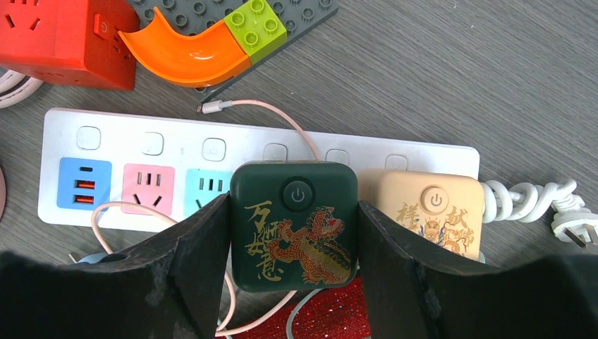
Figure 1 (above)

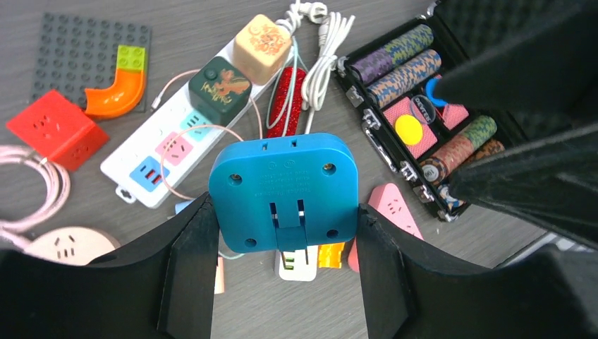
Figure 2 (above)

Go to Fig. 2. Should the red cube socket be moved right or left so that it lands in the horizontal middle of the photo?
right
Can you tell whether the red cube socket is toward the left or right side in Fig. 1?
left
